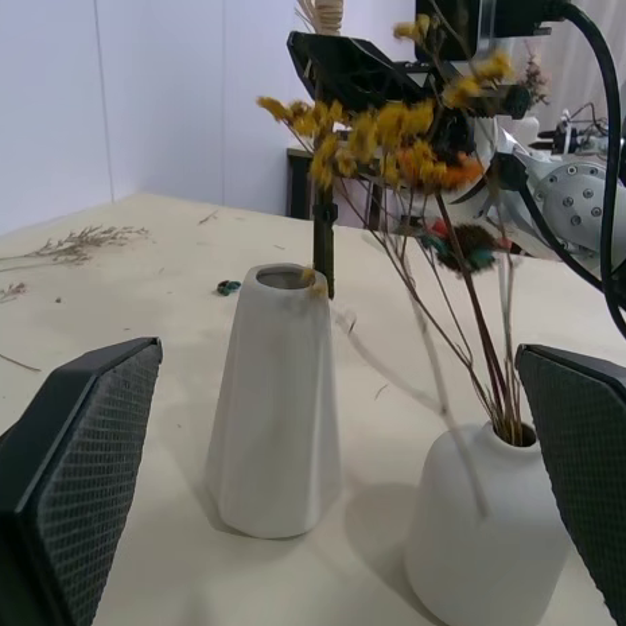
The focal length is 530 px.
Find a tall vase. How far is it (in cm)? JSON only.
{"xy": [273, 391], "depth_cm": 25.5}
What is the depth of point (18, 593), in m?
0.060
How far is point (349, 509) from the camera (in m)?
0.314
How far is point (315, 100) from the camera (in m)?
0.239
